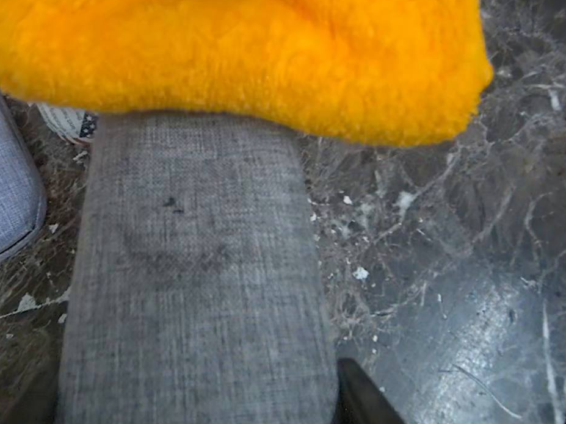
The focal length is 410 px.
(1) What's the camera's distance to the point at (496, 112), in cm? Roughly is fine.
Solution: Approximately 23 centimeters.
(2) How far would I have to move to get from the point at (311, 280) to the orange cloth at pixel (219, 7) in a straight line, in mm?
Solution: Approximately 64 millimeters.
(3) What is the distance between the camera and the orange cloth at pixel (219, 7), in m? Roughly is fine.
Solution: 0.09 meters.
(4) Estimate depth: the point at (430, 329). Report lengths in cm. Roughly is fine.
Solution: It's 20 centimeters away.
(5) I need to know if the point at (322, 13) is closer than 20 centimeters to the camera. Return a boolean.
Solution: True
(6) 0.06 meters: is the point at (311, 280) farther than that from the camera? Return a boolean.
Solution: True
